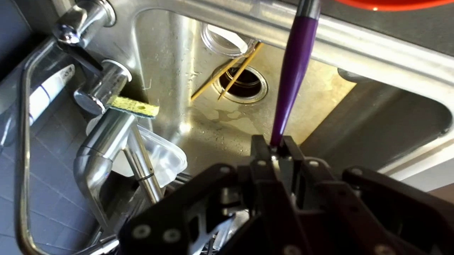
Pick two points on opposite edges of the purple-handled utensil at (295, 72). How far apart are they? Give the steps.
Real size ≈ 1.2 cm
Opposite edges: (281, 69), (304, 75)
Apparent size = √((304 - 281)² + (75 - 69)²) = 24 px
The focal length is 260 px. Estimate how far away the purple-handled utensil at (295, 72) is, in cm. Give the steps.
Distance from the camera = focal length × real size / apparent size = 260 × 1.2 / 24 = 13.0 cm
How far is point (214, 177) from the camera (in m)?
0.116
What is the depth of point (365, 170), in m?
0.122
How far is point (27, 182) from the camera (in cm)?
20.3
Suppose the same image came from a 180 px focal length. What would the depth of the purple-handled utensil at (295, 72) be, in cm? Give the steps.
Distance from the camera = focal length × real size / apparent size = 180 × 1.2 / 24 = 9.0 cm
